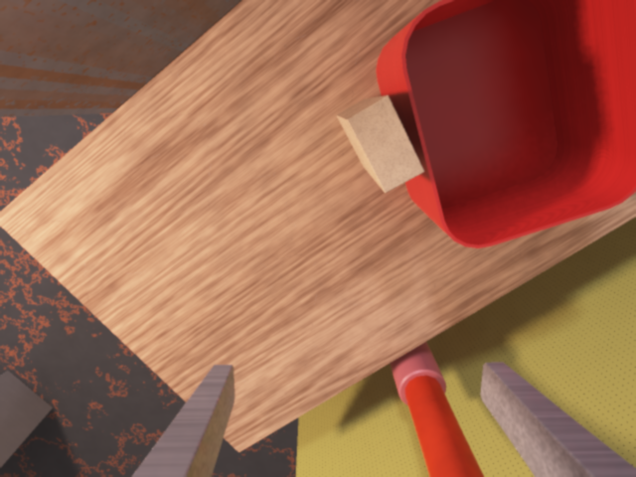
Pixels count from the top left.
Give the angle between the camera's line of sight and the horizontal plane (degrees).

71

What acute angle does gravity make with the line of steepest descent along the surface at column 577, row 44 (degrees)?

0

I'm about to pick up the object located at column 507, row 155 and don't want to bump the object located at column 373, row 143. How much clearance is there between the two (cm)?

1.0

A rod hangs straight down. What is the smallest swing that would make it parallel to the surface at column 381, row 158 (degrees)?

90

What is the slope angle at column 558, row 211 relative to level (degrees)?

90

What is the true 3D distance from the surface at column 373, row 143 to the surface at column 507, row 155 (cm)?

31.0

